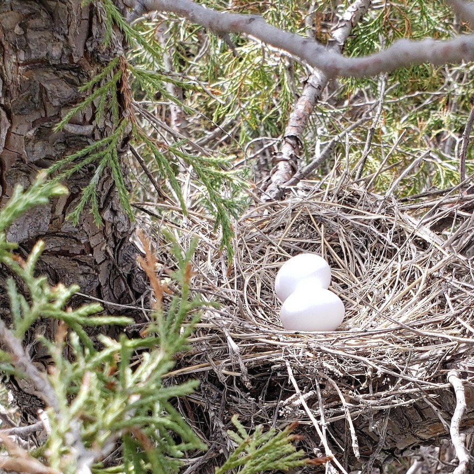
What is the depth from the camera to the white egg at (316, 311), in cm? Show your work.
Edge pixels: (280, 309), (344, 308)
Actual size across the line of sight ≈ 2.6 cm
Size in the image = √((344 - 280)² + (309 - 308)²) = 64 px
Focal length ≈ 1150 px
Depth = focal length × actual size / size in the image = 1150 × 2.6 / 64 = 46.7 cm
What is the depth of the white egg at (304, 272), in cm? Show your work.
Edge pixels: (274, 284), (329, 267)
Actual size across the line of sight ≈ 2.5 cm
Size in the image = √((329 - 274)² + (284 - 267)²) = 58 px
Depth = focal length × actual size / size in the image = 1150 × 2.5 / 58 = 49.6 cm
